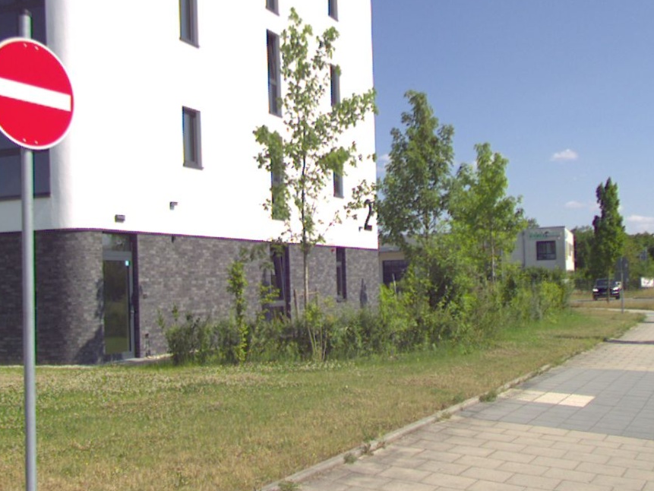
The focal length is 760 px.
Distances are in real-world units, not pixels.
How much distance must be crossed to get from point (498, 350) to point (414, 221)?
5.49m

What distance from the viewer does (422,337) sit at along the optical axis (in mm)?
14866

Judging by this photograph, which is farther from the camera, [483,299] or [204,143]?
[204,143]

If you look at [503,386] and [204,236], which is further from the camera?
[204,236]

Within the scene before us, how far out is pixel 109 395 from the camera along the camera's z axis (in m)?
10.1

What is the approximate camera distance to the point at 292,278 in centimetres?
2400

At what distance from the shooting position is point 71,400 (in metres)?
9.86

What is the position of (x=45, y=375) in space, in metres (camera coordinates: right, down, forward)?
(-5.46, 2.44, 14.34)

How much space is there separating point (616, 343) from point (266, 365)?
9.90 meters

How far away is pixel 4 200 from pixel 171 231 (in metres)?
3.96

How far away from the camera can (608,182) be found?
156 ft

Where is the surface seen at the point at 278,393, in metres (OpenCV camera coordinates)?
(-0.63, 1.84, 9.60)

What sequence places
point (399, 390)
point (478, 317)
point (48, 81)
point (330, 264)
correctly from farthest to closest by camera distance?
point (330, 264) > point (478, 317) > point (399, 390) > point (48, 81)

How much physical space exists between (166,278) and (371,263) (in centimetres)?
1273

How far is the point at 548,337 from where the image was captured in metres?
20.5

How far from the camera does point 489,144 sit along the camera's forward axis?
90.8ft

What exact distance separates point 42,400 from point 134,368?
5.34 metres

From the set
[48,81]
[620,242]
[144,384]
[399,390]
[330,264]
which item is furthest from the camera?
[620,242]

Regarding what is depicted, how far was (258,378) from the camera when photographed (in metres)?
11.2

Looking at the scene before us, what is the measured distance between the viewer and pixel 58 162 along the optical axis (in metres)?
16.0

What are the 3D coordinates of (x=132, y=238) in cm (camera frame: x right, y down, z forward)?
(-454, -17, 1745)

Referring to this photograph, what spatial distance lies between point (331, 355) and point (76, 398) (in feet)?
16.6

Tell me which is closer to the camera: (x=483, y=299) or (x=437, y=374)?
(x=437, y=374)
